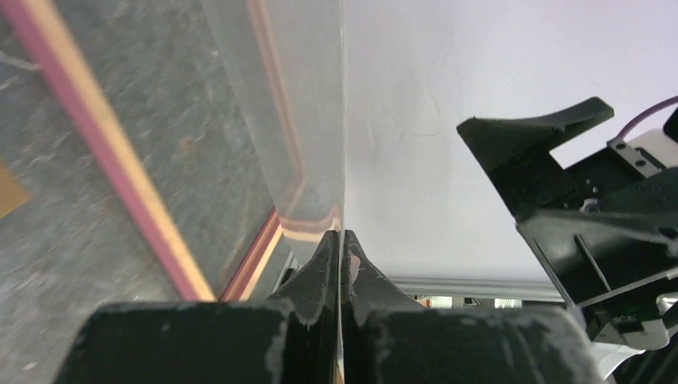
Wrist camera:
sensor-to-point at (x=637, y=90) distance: 515 millimetres
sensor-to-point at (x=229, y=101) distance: 429 millimetres
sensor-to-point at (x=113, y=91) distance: 272 millimetres
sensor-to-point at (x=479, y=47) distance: 521 millimetres
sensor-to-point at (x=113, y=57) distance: 273 millimetres
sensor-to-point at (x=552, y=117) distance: 266 millimetres
